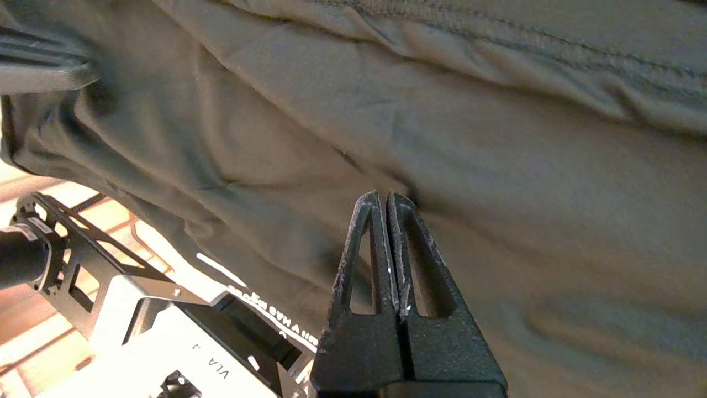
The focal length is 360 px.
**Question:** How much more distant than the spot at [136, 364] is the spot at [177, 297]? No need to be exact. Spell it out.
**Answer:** One hundred millimetres.

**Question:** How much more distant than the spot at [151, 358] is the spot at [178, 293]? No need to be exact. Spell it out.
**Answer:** Eighty-eight millimetres.

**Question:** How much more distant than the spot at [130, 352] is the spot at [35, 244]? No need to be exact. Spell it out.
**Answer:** Eighty-one millimetres.

